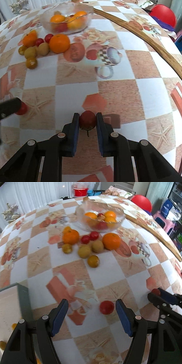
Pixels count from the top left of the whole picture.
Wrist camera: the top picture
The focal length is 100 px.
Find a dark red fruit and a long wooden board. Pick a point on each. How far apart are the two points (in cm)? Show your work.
Dark red fruit: at (87, 121), depth: about 11.0 cm
Long wooden board: at (146, 37), depth: about 18.2 cm
Difference in the image plane: about 21.5 cm
Depth difference = 18.2 - 11.0 = 7.2 cm
Straight-line distance = sqrt(difference in the image plane^2 + depth difference^2) = sqrt(21.5^2 + 7.2^2) = 22.7 cm
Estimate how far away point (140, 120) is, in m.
0.12
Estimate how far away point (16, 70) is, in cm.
16.7
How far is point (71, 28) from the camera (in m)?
0.17
